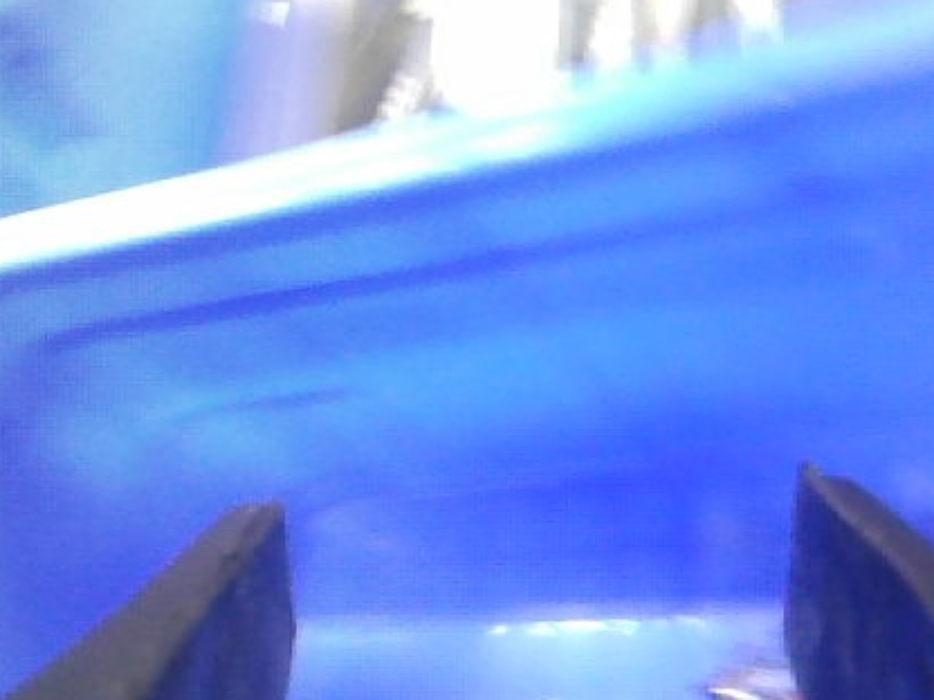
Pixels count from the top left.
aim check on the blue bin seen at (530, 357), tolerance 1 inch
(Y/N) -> N.
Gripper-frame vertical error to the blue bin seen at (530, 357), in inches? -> Down: 1.4 inches.
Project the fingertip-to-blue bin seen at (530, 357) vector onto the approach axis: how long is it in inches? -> Approximately 5.2 inches.
